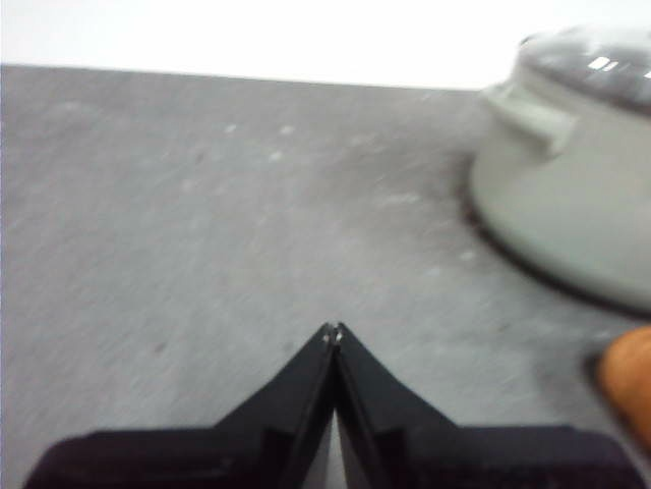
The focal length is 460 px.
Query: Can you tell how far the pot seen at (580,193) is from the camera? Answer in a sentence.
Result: It's 295 millimetres away.
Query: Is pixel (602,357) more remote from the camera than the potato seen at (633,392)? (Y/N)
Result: Y
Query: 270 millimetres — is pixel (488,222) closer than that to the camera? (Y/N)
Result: N
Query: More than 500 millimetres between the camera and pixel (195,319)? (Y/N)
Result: N
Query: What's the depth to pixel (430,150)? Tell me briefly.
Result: Roughly 538 millimetres from the viewpoint.
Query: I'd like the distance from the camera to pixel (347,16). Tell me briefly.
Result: Close to 671 millimetres.
